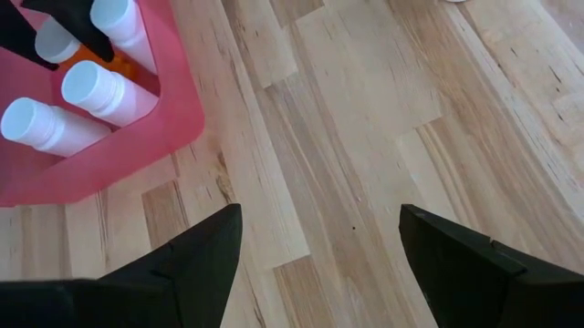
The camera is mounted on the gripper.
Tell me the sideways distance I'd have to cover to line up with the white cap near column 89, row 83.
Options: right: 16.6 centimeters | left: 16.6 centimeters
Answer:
left: 16.6 centimeters
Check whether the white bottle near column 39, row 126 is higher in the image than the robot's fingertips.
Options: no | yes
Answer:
yes
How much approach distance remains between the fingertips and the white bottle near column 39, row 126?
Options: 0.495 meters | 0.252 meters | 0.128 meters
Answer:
0.128 meters
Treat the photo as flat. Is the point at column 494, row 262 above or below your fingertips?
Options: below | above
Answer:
below
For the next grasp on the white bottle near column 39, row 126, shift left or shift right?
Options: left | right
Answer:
left
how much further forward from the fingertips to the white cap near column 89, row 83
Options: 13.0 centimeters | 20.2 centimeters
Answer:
13.0 centimeters
